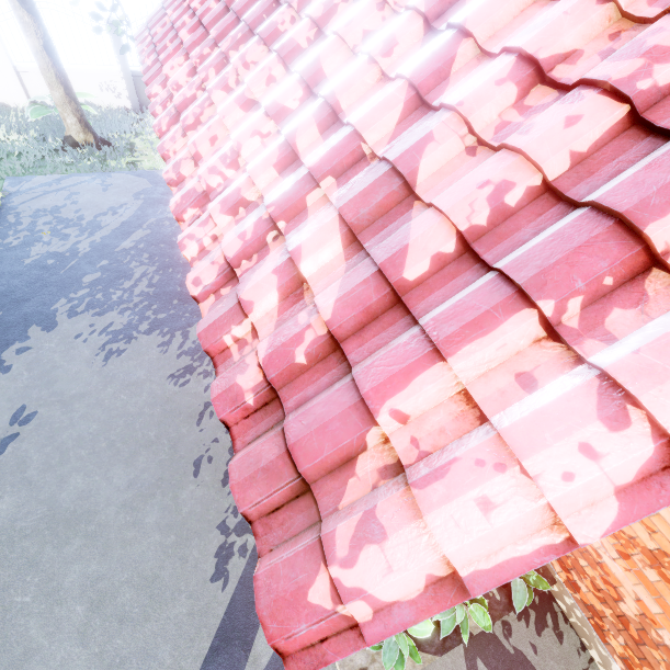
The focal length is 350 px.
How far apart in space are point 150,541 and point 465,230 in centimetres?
511

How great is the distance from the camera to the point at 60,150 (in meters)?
10.4

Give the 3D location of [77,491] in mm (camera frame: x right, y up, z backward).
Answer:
(-3462, -2110, -4701)

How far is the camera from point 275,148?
9.24 ft

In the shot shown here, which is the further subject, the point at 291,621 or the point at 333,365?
the point at 333,365

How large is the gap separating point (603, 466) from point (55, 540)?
19.0ft

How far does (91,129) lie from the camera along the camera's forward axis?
424 inches

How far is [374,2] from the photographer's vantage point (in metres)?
2.83

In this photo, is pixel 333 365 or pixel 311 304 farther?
pixel 311 304

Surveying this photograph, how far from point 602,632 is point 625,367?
4.86 meters

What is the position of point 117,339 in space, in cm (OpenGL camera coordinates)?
(-394, -8, -639)

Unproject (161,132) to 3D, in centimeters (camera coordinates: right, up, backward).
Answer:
(-220, 258, -451)

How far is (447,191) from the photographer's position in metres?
1.80

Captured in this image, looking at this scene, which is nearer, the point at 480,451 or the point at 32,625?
the point at 480,451

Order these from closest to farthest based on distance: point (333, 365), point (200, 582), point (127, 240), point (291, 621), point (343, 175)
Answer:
point (291, 621) → point (333, 365) → point (343, 175) → point (200, 582) → point (127, 240)

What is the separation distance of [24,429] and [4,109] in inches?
503

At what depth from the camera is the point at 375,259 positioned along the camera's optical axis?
73.4 inches

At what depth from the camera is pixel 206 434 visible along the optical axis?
543 centimetres

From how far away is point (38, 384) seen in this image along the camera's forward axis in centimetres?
564

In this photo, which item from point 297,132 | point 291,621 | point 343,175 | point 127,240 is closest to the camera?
point 291,621

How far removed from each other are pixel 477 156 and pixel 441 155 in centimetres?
19

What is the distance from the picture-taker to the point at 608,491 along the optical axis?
3.68 feet

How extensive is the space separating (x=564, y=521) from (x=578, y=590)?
448cm
